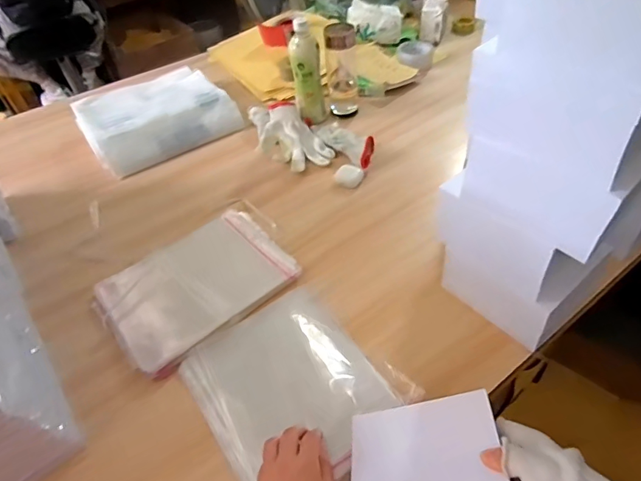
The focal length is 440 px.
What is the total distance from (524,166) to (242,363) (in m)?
0.408

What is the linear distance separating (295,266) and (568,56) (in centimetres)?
44.2

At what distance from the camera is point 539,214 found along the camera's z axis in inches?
17.19

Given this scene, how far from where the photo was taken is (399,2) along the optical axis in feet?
4.296

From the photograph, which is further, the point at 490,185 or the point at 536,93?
the point at 490,185

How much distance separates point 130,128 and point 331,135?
40.0 centimetres

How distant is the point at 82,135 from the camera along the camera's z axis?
38.91 inches

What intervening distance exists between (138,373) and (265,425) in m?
0.193

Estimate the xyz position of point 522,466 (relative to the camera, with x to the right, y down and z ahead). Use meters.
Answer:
(0.174, 0.195, 0.372)

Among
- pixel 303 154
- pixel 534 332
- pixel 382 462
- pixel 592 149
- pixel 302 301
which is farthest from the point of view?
pixel 303 154

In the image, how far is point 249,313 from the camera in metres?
0.618

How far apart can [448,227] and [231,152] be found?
0.549 metres

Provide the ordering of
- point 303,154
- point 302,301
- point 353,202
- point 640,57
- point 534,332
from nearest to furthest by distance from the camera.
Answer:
point 640,57 < point 534,332 < point 302,301 < point 353,202 < point 303,154

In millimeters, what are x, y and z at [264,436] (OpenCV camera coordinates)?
(-65, 229, 516)

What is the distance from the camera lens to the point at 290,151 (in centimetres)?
88.0

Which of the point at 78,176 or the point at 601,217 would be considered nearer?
the point at 601,217

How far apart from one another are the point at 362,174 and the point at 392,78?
0.345 m

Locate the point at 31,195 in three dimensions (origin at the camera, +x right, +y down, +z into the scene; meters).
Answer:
(-0.548, -0.086, 0.847)

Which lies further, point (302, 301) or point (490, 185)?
point (302, 301)

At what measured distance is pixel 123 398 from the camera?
575 millimetres

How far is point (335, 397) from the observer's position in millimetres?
544

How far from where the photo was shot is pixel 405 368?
528mm

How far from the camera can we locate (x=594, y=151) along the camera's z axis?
364 millimetres
